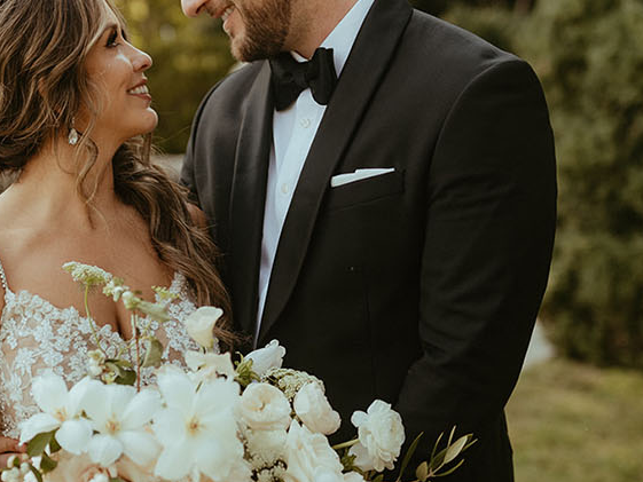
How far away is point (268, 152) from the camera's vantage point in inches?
86.5

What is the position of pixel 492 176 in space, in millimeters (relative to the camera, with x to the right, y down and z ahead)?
(268, -100, 1857)

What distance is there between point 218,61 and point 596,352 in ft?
30.5

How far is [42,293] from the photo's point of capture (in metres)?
1.93

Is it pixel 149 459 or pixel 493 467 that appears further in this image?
pixel 493 467

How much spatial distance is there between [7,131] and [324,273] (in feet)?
2.05

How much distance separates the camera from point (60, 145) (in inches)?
82.5

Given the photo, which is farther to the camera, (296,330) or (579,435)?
(579,435)

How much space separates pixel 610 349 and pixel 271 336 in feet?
17.6

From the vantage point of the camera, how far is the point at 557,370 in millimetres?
7024

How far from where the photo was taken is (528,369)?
706 cm

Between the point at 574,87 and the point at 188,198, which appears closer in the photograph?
the point at 188,198

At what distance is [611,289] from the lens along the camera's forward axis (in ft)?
22.4

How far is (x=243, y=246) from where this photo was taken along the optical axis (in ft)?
7.11

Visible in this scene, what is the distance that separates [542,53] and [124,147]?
17.9ft

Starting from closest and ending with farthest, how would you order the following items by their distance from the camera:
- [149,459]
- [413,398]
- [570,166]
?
1. [149,459]
2. [413,398]
3. [570,166]

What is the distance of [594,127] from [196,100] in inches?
327

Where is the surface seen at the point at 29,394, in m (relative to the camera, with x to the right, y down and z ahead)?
(-0.49, 0.26, 1.89)

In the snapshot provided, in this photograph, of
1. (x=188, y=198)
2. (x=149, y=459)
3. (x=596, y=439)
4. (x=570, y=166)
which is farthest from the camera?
(x=570, y=166)

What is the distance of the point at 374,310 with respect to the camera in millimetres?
1940

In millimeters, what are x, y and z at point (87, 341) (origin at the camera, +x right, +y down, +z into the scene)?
(-395, 170, 1927)

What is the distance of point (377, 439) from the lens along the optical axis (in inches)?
62.4

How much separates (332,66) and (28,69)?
55 cm
